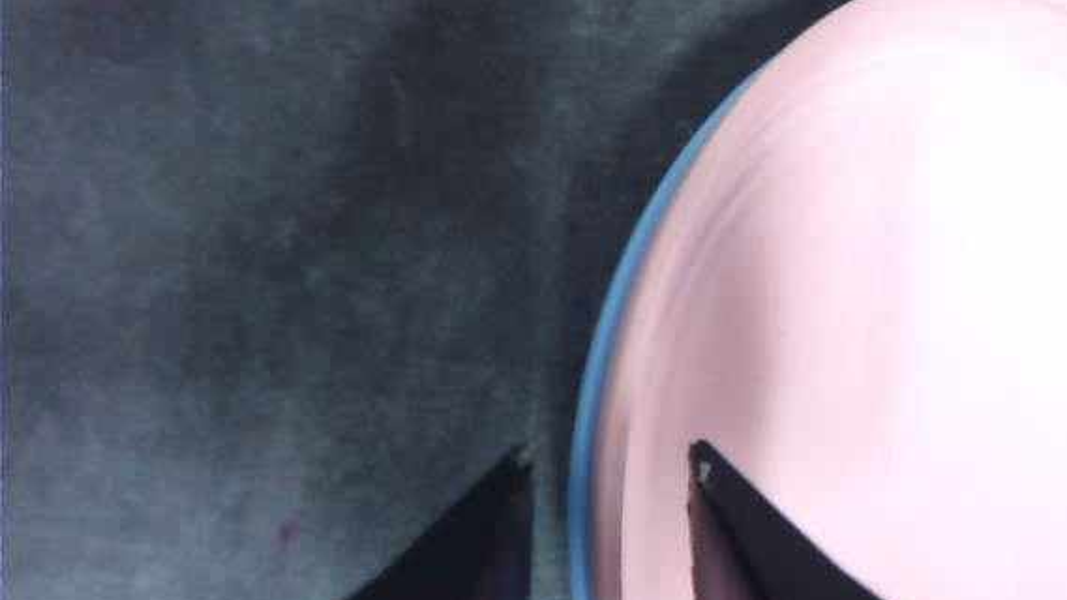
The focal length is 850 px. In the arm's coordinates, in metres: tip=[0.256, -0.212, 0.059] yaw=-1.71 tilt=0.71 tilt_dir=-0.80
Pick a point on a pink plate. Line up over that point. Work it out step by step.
Pink plate: pixel (914, 293)
Going straight down, the gripper lands at: (617, 471)
Offset right in the picture ≈ 0.090 m
Offset up in the picture ≈ 0.036 m
Picture right, in the arm's axes = (cos(yaw), sin(yaw)) = (cos(-1.71), sin(-1.71)) = (-0.139, -0.990)
Picture up, in the arm's axes = (-sin(yaw), cos(yaw)) = (0.990, -0.139)
Move = offset right × picture right + offset up × picture up = 0.090 × (-0.139, -0.990) + 0.036 × (0.990, -0.139) = (0.023, -0.094) m
Goal = tip + move = (0.256, -0.212) + (0.023, -0.094) = (0.279, -0.306) m
Distance to move = √(0.023² + (-0.094)²) = 0.097 m
Lined up to begin with (within 0.02 m)? 0.097 ≥ 0.02, so no
